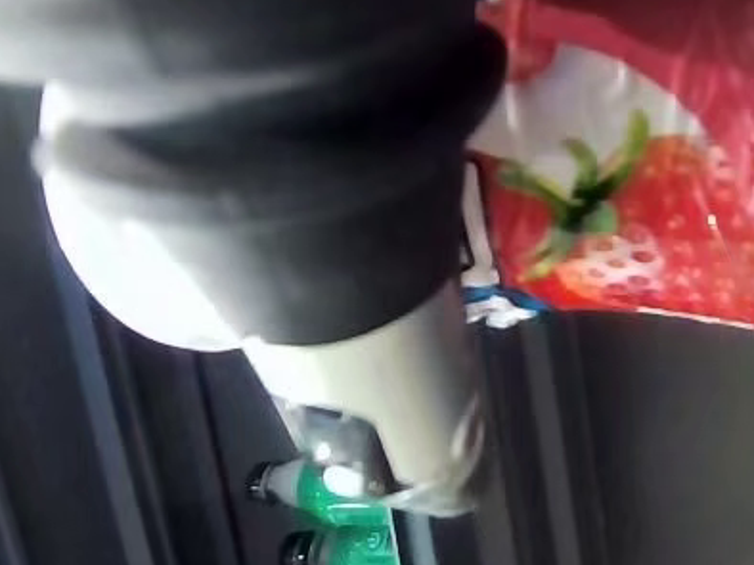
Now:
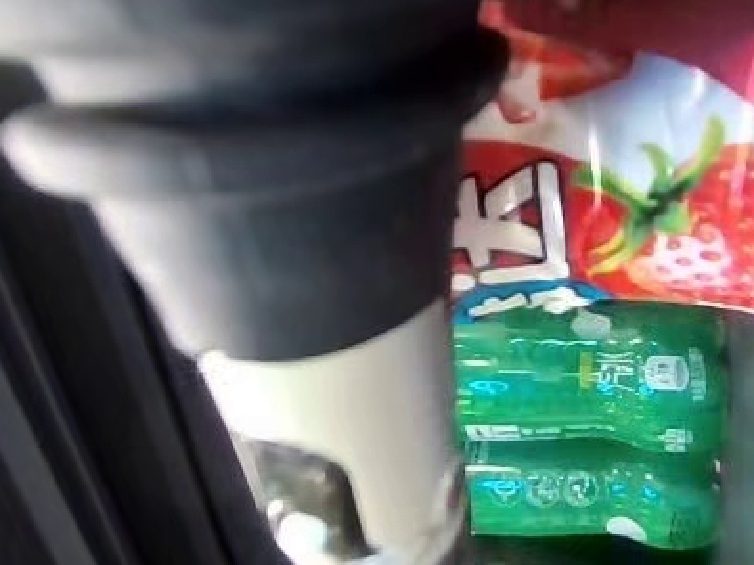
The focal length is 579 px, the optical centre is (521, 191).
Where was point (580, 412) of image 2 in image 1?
hidden
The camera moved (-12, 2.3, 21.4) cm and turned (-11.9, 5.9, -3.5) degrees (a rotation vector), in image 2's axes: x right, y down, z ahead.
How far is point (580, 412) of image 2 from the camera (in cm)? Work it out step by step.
In image 1: hidden, so can't triangulate
Estimated depth ≈ 27.1 cm
